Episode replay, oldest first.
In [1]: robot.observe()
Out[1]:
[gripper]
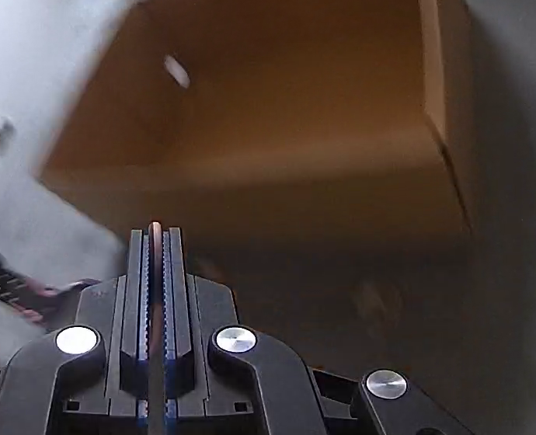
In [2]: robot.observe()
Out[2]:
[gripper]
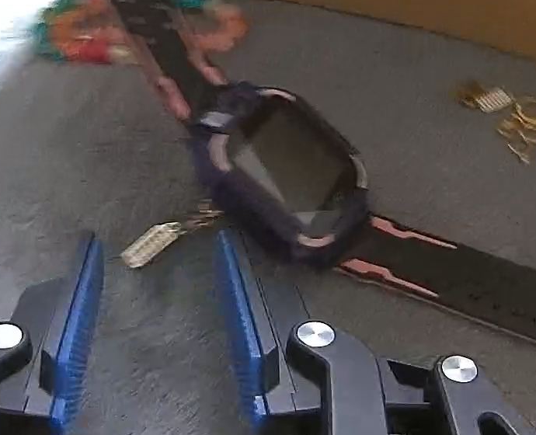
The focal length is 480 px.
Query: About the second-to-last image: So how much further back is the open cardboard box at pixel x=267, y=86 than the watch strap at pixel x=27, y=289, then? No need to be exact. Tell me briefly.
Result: Looks like 18 cm.
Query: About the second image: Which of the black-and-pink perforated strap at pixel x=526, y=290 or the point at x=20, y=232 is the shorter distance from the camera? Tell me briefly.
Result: Looks like the black-and-pink perforated strap at pixel x=526, y=290.
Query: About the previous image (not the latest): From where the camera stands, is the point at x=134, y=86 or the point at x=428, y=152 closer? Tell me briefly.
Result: That's the point at x=428, y=152.
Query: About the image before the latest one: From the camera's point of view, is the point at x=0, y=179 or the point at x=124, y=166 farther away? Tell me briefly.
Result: I'd go with the point at x=0, y=179.
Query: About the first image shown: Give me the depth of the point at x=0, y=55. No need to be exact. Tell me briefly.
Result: 141 cm.
